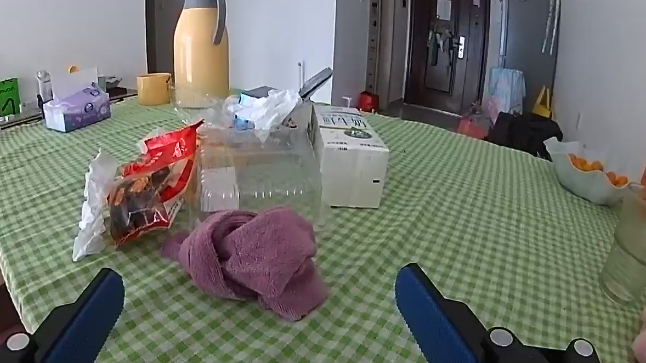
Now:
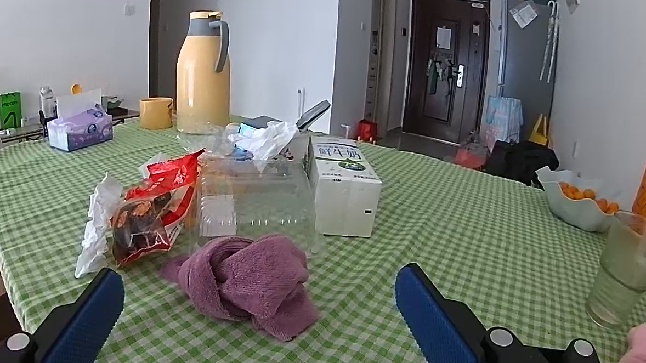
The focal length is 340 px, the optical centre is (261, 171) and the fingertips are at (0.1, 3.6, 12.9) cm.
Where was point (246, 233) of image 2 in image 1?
[249, 207]
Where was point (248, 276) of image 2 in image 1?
[253, 252]
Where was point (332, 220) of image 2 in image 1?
[338, 191]
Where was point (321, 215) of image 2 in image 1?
[327, 186]
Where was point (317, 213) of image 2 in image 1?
[323, 184]
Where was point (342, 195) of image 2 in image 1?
[348, 164]
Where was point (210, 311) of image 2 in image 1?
[213, 291]
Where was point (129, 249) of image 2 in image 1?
[127, 228]
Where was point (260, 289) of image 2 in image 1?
[266, 266]
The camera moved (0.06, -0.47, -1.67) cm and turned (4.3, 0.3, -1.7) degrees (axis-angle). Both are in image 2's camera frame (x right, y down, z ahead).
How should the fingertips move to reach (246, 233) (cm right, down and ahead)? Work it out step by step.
Match in image 1: (249, 207)
Lens distortion: small
Corrected for the turn = (249, 207) rotated by (-4.3, -0.3, 1.7) degrees = (246, 233)
Disparity in x = 246 − 246 = 0 px, too small to triangulate
Depth ≈ 30.8 cm
Right of the camera = (x − centre x) × depth ÷ focal length = (246 − 261) × 30.8 ÷ 340 = -1.4 cm
Down from the camera = (y − centre y) × depth ÷ focal length = (233 − 171) × 30.8 ÷ 340 = 5.6 cm
Offset = (right, down, depth) − fingertips = (-1.4, 5.6, 30.8) − (0.1, 3.6, 12.9) = (-1.5, 2.0, 17.9) cm
Between the fingers? no
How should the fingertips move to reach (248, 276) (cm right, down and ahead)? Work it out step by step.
Match in image 1: (253, 252)
Lens distortion: small
Corrected for the turn = (253, 252) rotated by (-4.3, -0.3, 1.7) degrees = (248, 279)
Disparity in y = 279 − 276 = 3 px, too small to triangulate
Depth ≈ 22.5 cm
Right of the camera ≈ -0.9 cm
Down from the camera ≈ 7.2 cm
Offset = (right, down, depth) − fingertips = (-0.9, 7.2, 22.5) − (0.1, 3.6, 12.9) = (-1.0, 3.6, 9.6) cm
Between the fingers? no
